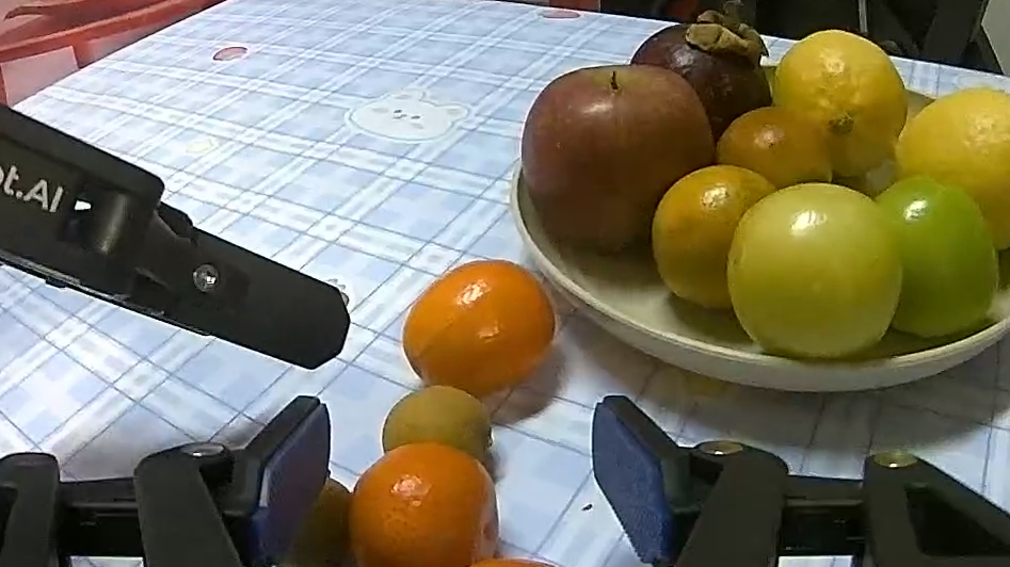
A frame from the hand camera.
the orange seen at <476, 333> / the yellow fruit seen at <980, 141> distance - 6.4 inches.
breadth of the orange seen at <476, 333> - 1.6 inches.
the orange seen at <476, 333> depth - 8.0 inches.
distance camera to the yellow fruit seen at <980, 141> - 8.0 inches.
